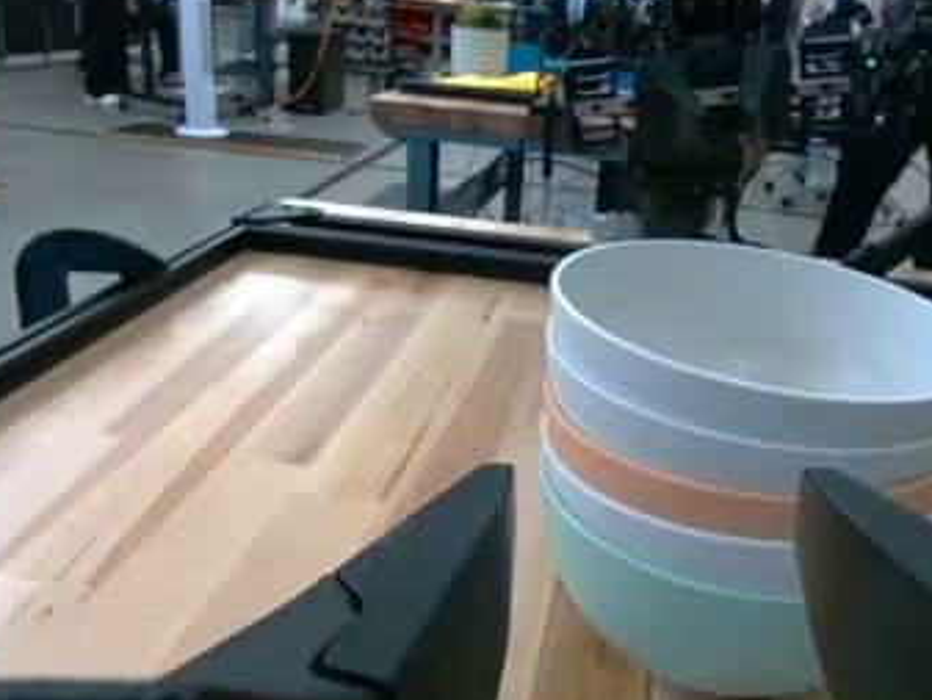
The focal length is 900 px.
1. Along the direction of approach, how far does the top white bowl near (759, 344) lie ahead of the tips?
0.253 m.
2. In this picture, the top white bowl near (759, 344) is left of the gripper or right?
Right.
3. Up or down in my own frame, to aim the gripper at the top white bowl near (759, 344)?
Down.
